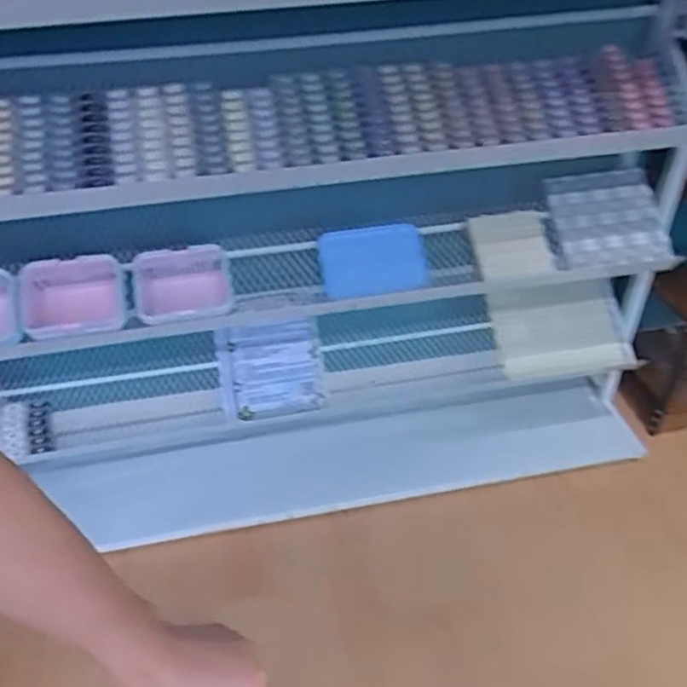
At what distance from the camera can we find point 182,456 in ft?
5.258

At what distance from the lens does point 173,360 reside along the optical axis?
1339mm

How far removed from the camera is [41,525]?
1.250 ft

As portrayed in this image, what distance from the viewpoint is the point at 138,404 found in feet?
5.045

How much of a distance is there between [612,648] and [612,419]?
23.17 inches

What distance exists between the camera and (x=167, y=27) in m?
0.866

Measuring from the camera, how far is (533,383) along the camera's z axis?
160.0 centimetres

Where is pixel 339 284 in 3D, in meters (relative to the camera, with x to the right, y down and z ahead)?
(-0.008, -0.119, 1.289)

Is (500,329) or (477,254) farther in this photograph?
(500,329)

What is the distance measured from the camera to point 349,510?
143.6cm

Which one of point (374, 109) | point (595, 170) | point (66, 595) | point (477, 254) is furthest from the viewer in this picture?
point (477, 254)

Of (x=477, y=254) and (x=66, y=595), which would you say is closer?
(x=66, y=595)

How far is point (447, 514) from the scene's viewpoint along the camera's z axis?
143.4 cm

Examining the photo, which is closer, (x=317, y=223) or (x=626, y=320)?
(x=317, y=223)

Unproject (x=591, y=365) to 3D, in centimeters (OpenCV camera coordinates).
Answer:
(59.1, 5.2, 153.4)

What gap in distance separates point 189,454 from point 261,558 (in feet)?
1.189

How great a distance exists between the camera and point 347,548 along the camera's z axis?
1392mm

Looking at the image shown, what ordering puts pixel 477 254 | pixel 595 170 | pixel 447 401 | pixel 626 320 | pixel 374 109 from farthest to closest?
pixel 447 401 > pixel 626 320 > pixel 477 254 > pixel 595 170 > pixel 374 109

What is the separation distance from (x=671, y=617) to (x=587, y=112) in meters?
0.983

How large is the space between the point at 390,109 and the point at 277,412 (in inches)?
25.88

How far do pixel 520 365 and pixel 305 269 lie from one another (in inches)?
24.42

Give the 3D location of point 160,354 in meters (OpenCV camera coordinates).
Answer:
(-0.379, 0.022, 1.332)

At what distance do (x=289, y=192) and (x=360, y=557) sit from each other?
782 millimetres
